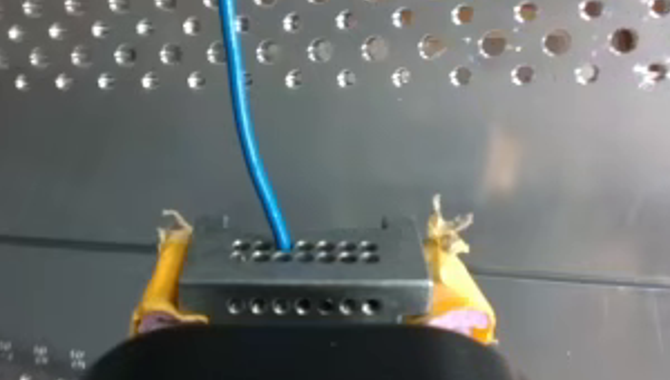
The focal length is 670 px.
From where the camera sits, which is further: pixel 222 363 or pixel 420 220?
pixel 420 220

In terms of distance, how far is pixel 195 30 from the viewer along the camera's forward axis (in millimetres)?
259

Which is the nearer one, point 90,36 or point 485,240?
point 485,240

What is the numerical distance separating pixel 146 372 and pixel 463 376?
3.8cm

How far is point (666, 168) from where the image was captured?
0.226 m

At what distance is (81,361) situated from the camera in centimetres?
30.2

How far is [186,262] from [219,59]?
0.518 feet

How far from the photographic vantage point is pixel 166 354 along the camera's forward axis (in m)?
0.081

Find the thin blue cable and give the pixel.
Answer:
(244,130)

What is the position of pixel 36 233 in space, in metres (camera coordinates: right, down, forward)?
(-0.134, 0.019, 0.294)

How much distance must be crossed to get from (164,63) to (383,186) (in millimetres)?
98

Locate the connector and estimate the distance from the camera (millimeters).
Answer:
(304, 285), 110 millimeters

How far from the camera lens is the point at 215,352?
8.2 cm

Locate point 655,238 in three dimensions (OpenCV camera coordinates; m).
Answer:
(0.107, 0.016, 0.231)

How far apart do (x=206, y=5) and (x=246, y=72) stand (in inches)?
1.14

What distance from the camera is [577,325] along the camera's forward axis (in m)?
0.243

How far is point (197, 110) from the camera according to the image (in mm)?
263

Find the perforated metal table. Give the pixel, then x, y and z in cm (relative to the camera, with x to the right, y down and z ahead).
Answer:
[554, 164], at (7.5, -0.9, 23.4)

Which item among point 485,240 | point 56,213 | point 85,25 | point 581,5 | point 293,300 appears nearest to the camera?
point 293,300

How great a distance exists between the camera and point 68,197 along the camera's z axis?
28.6 cm
